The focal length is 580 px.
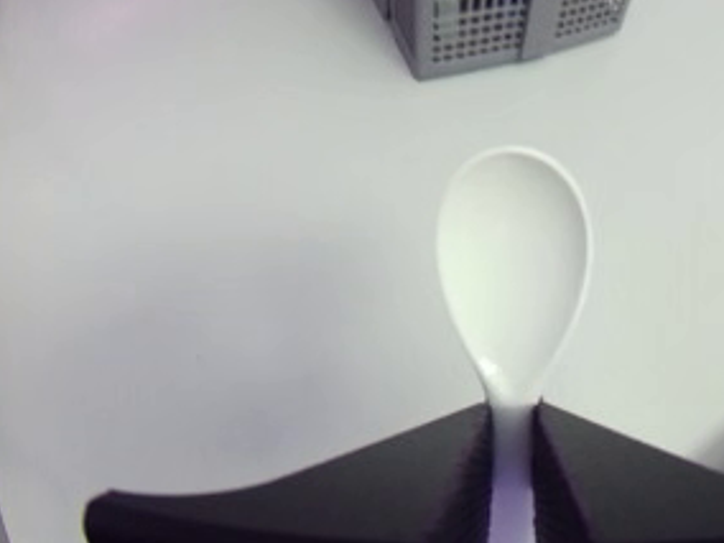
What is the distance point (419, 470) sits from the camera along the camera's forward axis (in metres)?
0.07

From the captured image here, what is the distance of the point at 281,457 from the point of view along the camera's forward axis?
24.2 cm

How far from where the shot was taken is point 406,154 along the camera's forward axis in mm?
303

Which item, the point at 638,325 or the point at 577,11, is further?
the point at 577,11

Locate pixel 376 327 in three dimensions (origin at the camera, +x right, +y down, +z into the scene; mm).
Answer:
(6, 25, 262)

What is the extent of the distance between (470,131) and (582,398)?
0.509 feet

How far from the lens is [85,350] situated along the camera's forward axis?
276 millimetres

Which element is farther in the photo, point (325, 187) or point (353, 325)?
point (325, 187)

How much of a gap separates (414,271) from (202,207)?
120mm

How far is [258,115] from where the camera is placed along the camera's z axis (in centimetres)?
32.8

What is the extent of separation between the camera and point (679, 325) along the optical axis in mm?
243

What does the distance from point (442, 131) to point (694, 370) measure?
0.18m

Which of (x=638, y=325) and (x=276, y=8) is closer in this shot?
(x=638, y=325)

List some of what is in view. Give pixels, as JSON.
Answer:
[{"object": "white spoon", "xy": [513, 268]}]

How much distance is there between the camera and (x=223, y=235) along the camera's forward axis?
29.4 centimetres

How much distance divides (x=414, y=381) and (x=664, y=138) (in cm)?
19.7

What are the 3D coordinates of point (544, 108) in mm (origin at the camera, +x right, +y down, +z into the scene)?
(101, -94, 308)

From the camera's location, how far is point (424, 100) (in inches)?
12.56
